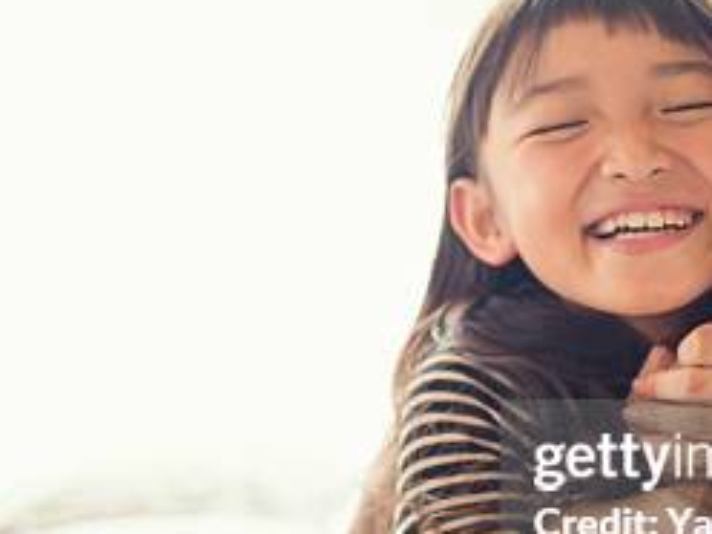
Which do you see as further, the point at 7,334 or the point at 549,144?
the point at 7,334

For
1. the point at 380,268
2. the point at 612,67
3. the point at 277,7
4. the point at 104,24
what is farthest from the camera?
the point at 104,24

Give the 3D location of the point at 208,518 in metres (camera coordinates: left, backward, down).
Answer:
(0.17, -1.86, 0.28)

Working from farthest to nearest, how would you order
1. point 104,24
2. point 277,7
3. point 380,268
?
point 104,24 > point 277,7 > point 380,268

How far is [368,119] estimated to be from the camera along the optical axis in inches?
56.4

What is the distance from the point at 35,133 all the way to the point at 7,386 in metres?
0.34

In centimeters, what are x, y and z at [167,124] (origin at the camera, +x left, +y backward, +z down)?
(24, -216, -18)

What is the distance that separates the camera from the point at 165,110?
2163mm

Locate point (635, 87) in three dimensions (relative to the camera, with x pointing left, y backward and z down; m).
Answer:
(-0.14, -0.86, -0.09)

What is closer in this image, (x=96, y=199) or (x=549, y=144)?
(x=549, y=144)

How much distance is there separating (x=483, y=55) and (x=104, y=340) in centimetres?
140

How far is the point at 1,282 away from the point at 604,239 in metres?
1.51

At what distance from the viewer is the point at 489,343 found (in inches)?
35.2

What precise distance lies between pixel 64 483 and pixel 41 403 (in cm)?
29

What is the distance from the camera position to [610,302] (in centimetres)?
88

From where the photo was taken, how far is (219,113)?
2091 millimetres

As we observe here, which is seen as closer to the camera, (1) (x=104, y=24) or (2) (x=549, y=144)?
(2) (x=549, y=144)

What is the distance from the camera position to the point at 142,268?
2226 mm

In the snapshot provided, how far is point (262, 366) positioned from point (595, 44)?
4.16 feet

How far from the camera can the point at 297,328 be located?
1816 mm

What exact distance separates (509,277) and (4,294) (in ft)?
4.73

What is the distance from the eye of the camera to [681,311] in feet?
2.85

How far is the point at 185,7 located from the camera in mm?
2099
